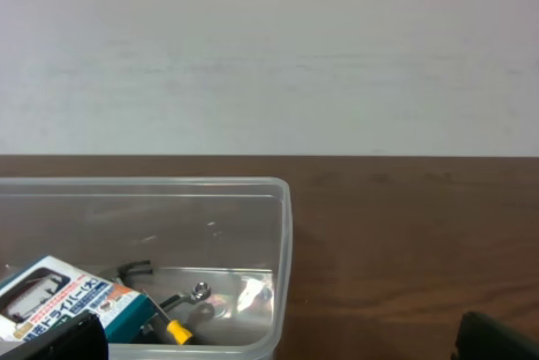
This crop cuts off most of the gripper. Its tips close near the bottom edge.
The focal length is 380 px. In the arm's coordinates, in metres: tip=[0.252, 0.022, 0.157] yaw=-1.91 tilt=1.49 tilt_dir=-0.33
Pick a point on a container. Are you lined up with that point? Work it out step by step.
Container: at (202, 225)
Spot straight below the gripper: below the picture
Error right in the picture ≈ -0.077 m
Error up in the picture ≈ 0.240 m
Picture right, in the arm's axes = (cos(yaw), sin(yaw)) = (cos(-1.91), sin(-1.91)) = (-0.333, -0.943)
Picture up, in the arm's axes = (-sin(yaw), cos(yaw)) = (0.943, -0.333)
Move = error right × picture right + error up × picture up = -0.077 × (-0.333, -0.943) + 0.240 × (0.943, -0.333) = (0.252, -0.007) m
Target = tip + move = (0.252, 0.022) + (0.252, -0.007) = (0.504, 0.015) m
Distance to move = √(0.252² + (-0.007)²) = 0.252 m
Lined up (within 0.02 m)? 0.252 ≥ 0.02, so no
